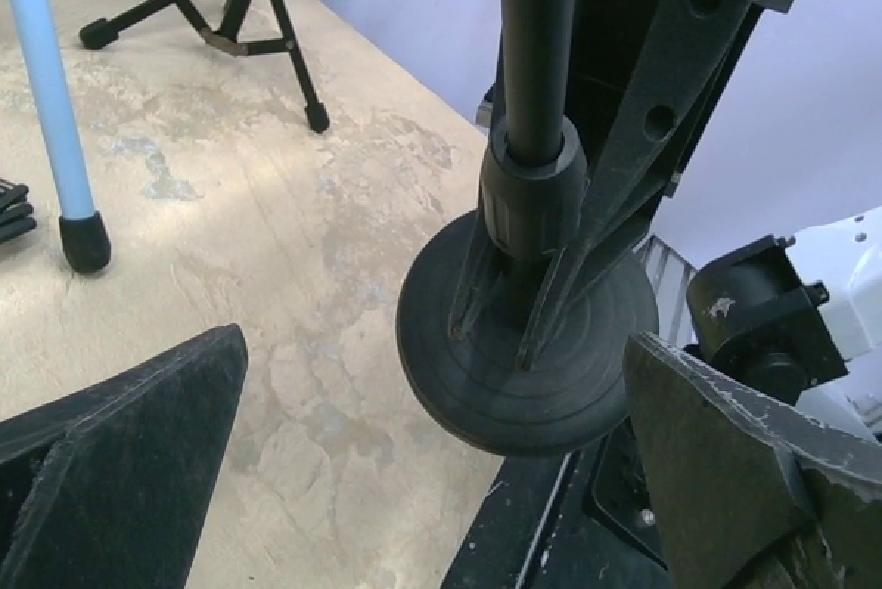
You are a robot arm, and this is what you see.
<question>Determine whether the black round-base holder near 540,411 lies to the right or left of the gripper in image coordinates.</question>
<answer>right</answer>
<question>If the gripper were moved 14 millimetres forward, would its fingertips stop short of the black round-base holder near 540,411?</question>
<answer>yes</answer>
